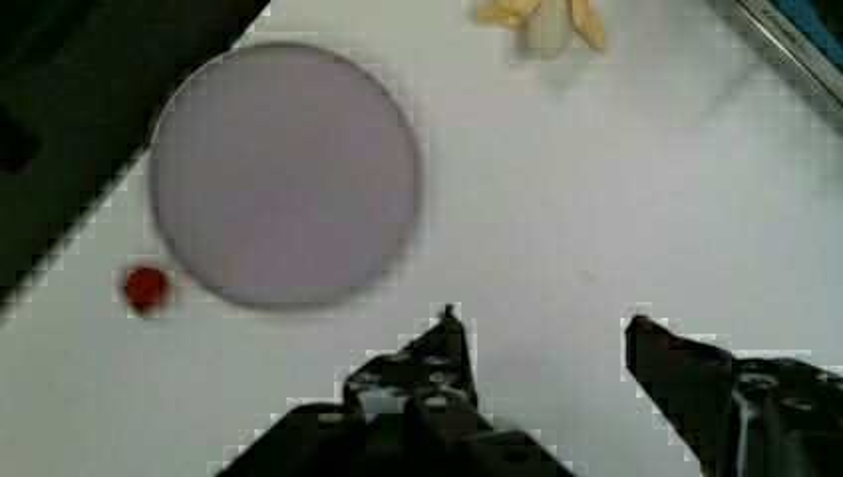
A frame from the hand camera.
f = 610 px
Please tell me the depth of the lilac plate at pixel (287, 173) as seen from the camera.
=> About 47.6 cm.
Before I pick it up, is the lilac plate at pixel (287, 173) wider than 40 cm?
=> Nope.
